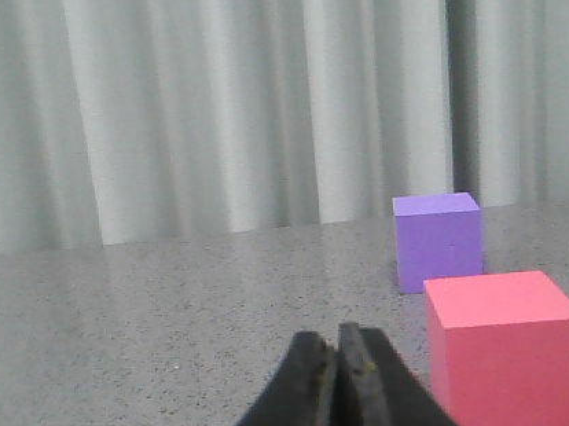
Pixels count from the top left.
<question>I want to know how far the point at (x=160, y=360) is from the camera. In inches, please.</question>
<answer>16.8</answer>
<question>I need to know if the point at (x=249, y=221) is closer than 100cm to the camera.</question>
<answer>yep</answer>
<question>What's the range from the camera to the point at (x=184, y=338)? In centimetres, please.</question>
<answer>45.5</answer>
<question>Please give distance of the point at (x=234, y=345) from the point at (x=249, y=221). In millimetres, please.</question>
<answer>299</answer>
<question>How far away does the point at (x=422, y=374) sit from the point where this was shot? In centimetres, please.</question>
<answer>36.8</answer>
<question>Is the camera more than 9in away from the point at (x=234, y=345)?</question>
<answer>yep</answer>
